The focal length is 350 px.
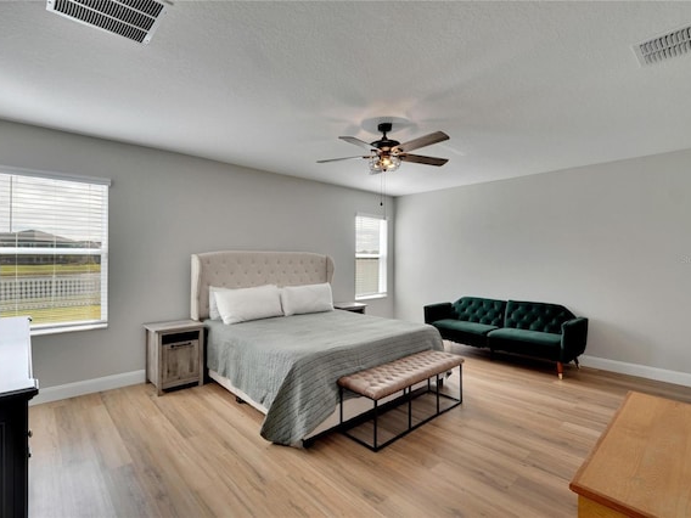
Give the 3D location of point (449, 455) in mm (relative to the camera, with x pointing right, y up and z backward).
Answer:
(747, -1416, -2571)

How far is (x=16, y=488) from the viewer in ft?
3.69

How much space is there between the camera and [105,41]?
1.96 metres

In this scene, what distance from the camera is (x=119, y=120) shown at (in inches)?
122

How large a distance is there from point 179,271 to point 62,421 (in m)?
1.78

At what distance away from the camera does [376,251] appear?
22.5ft

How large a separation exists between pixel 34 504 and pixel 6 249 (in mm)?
2293

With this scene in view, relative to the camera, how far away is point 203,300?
4.15 m

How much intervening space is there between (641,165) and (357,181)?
3609 millimetres

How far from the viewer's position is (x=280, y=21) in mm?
1808

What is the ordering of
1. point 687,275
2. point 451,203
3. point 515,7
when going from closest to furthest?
point 515,7, point 687,275, point 451,203

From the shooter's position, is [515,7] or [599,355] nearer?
[515,7]

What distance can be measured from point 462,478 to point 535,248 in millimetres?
3844

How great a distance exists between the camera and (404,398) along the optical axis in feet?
11.7

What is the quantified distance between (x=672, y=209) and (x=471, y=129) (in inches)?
109

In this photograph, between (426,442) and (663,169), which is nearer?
(426,442)

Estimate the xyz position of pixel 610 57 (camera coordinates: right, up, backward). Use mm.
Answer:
(1588, 1212, -2175)

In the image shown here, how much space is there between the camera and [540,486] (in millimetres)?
2230

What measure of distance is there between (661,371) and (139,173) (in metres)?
6.38

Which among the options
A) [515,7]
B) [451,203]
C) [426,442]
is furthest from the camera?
[451,203]

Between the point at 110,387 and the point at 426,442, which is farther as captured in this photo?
the point at 110,387

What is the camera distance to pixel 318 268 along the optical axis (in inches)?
216

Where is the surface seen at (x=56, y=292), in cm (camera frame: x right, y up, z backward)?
(-284, -33, -338)
